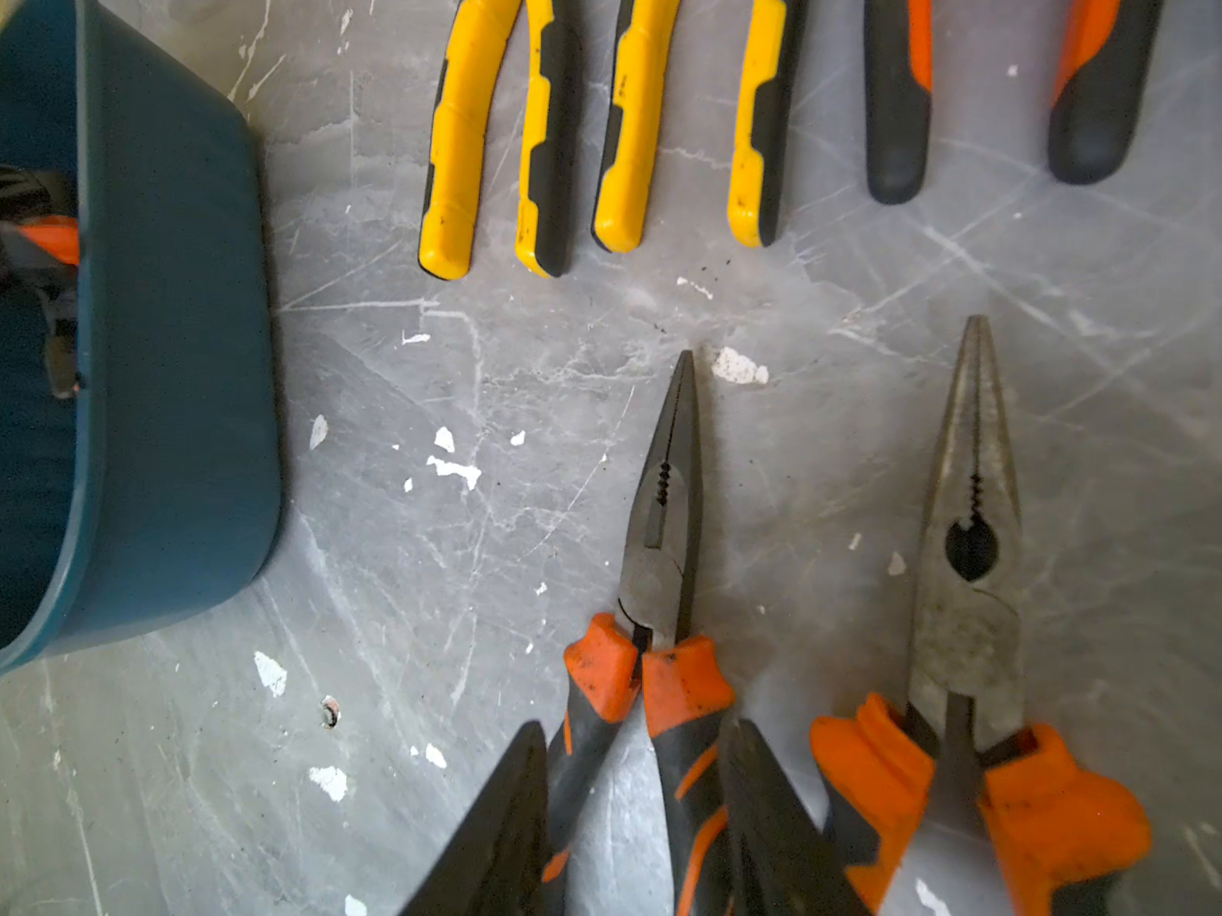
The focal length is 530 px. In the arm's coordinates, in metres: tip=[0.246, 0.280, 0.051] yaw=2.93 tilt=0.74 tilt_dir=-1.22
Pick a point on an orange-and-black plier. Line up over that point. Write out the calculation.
Orange-and-black plier: at (648, 657)
Going straight down, the gripper lands at: (677, 710)
Gap right in the picture ≈ -0.008 m
Gap up in the picture ≈ 0.009 m
Picture right, in the arm's axes = (cos(yaw), sin(yaw)) = (cos(2.93), sin(2.93)) = (-0.978, 0.210)
Picture up, in the arm's axes = (-sin(yaw), cos(yaw)) = (-0.210, -0.978)
Move = gap right × picture right + gap up × picture up = -0.008 × (-0.978, 0.210) + 0.009 × (-0.210, -0.978) = (0.006, -0.010) m
Goal = tip + move = (0.246, 0.280) + (0.006, -0.010) = (0.252, 0.270) m
Distance to move = √(0.006² + (-0.010)²) = 0.012 m
Lined up to begin with (within 0.02 m)? 0.012 < 0.02, so yes
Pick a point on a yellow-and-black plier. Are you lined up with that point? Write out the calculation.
Yellow-and-black plier: at (456, 216)
Going straight down, the gripper lands at: (677, 710)
Gap right in the picture ≈ -0.078 m
Gap up in the picture ≈ 0.133 m
Picture right, in the arm's axes = (cos(yaw), sin(yaw)) = (cos(2.93), sin(2.93)) = (-0.978, 0.210)
Picture up, in the arm's axes = (-sin(yaw), cos(yaw)) = (-0.210, -0.978)
Move = gap right × picture right + gap up × picture up = -0.078 × (-0.978, 0.210) + 0.133 × (-0.210, -0.978) = (0.048, -0.146) m
Goal = tip + move = (0.246, 0.280) + (0.048, -0.146) = (0.294, 0.134) m
Distance to move = √(0.048² + (-0.146)²) = 0.154 m
Lined up (within 0.02 m)? 0.154 ≥ 0.02, so no
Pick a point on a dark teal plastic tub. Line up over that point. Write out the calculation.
Dark teal plastic tub: at (76, 521)
Going straight down, the gripper lands at: (677, 710)
Gap right in the picture ≈ -0.154 m
Gap up in the picture ≈ 0.039 m
Picture right, in the arm's axes = (cos(yaw), sin(yaw)) = (cos(2.93), sin(2.93)) = (-0.978, 0.210)
Picture up, in the arm's axes = (-sin(yaw), cos(yaw)) = (-0.210, -0.978)
Move = gap right × picture right + gap up × picture up = -0.154 × (-0.978, 0.210) + 0.039 × (-0.210, -0.978) = (0.142, -0.070) m
Goal = tip + move = (0.246, 0.280) + (0.142, -0.070) = (0.388, 0.210) m
Distance to move = √(0.142² + (-0.070)²) = 0.158 m
Lined up to begin with (within 0.02 m)? 0.158 ≥ 0.02, so no
